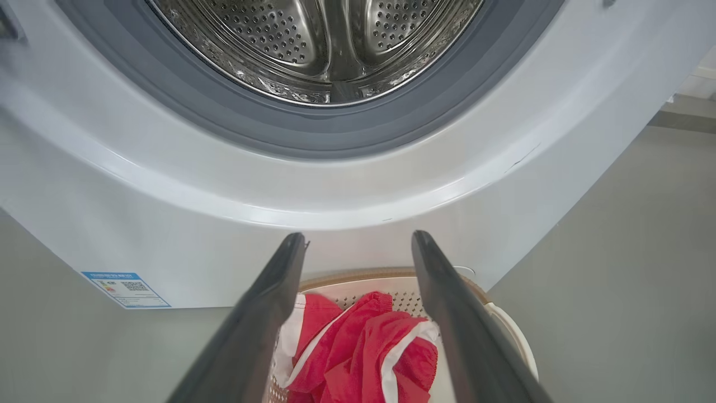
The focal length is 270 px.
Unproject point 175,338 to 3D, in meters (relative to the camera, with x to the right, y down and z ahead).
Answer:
(-0.266, 0.182, 0.379)

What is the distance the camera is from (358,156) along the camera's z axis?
0.275 meters

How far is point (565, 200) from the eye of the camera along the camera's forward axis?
280mm

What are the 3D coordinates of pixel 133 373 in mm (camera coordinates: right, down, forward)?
(-304, 216, 343)

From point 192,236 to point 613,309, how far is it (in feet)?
2.507

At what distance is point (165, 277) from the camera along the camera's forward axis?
0.337 metres

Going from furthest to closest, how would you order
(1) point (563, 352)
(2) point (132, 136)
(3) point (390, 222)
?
(1) point (563, 352) → (3) point (390, 222) → (2) point (132, 136)

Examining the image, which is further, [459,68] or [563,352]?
[563,352]

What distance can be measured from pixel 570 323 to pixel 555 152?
41.8 cm

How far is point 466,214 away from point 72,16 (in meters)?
0.364

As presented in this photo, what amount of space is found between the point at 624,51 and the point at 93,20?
376mm

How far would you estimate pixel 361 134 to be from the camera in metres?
0.259

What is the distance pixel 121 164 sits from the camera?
8.96 inches

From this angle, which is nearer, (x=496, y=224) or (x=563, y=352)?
(x=496, y=224)

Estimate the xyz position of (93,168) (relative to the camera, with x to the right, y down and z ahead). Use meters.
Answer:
(-0.222, -0.037, 0.214)

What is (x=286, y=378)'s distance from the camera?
0.323m

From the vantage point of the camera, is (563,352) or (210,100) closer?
(210,100)

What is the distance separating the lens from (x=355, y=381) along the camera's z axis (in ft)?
0.921

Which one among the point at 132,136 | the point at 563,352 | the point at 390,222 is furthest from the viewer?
the point at 563,352

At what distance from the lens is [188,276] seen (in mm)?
340

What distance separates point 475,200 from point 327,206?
6.42 inches

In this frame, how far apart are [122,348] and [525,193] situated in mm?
556

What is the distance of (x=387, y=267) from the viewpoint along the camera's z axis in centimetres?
36.9
